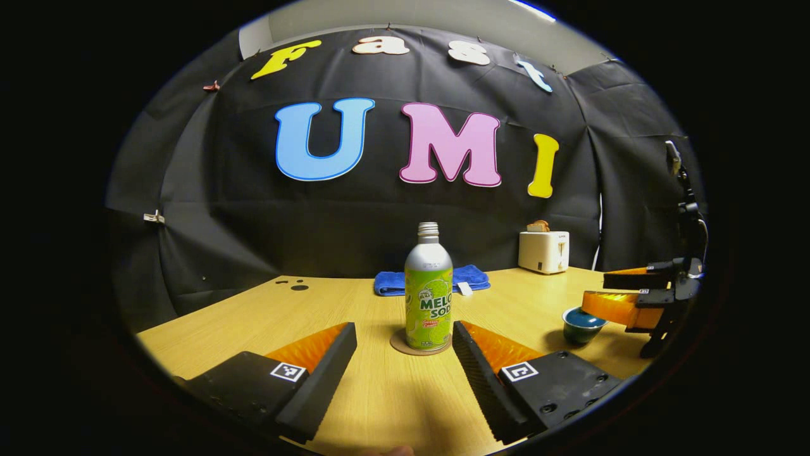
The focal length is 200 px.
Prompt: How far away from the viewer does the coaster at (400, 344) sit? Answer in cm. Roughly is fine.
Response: Approx. 24 centimetres.

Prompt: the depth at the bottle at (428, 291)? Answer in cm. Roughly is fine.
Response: Approx. 22 centimetres.

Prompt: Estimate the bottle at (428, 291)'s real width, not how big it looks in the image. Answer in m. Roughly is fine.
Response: Approx. 0.05 metres.

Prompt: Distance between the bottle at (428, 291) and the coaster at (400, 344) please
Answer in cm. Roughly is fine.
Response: Approx. 11 centimetres.

